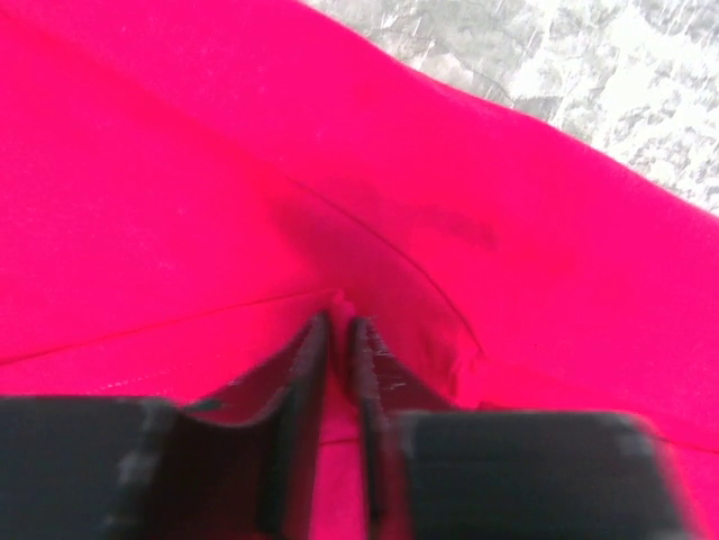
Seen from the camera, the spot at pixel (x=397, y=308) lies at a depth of 0.163 meters.
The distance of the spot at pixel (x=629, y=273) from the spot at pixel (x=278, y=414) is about 0.163 meters.
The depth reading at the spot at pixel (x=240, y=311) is 0.153 meters.
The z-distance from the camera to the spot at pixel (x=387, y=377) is 0.091 meters.
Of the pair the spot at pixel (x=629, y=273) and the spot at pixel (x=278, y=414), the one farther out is the spot at pixel (x=629, y=273).
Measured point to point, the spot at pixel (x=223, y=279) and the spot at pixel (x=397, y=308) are 0.063 meters apart.
